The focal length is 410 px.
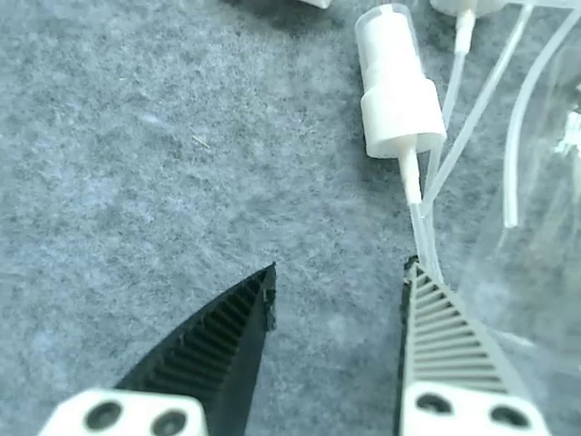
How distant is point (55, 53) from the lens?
14.2cm

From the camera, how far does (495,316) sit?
5.23 inches

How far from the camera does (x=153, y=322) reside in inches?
5.36

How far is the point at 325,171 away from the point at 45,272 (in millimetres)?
100

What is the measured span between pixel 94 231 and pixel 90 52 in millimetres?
62

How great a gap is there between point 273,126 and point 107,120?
5.7cm

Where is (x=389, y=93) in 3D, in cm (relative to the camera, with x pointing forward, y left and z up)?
(12.1, -2.9, 3.7)

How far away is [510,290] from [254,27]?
121mm

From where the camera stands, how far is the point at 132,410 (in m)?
0.07

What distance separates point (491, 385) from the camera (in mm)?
79

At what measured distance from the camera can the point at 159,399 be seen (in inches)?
3.00

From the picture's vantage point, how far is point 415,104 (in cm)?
11.7

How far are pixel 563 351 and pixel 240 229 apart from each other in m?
0.11

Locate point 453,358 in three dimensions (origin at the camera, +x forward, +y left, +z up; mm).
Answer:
(88, -35, -30)

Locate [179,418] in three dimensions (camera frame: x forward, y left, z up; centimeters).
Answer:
(7.4, 2.0, -3.6)

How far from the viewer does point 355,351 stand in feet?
0.44

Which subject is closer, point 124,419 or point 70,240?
point 124,419

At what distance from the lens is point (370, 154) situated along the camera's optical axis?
0.428ft

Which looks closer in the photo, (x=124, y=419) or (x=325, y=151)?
(x=124, y=419)

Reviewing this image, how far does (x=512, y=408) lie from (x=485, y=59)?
0.362ft
